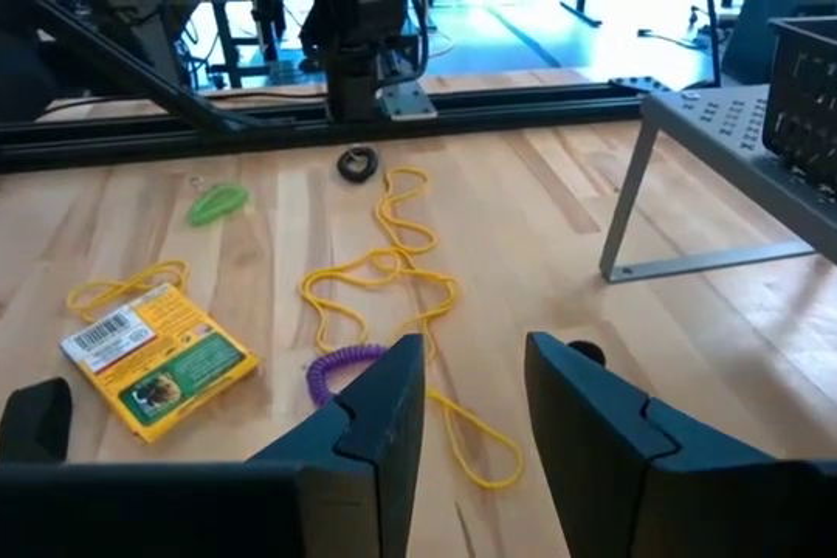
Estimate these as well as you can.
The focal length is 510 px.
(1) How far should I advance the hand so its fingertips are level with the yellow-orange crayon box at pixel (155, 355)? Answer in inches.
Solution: 6.5
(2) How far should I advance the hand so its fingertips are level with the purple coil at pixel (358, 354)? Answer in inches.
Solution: 6.9
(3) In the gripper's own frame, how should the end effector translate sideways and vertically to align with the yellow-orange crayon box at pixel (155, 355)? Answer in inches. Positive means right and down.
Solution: (-7.0, 3.7)
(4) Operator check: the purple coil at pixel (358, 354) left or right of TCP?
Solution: left
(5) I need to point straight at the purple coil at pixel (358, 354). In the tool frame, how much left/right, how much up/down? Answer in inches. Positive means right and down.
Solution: (-2.3, 3.8)
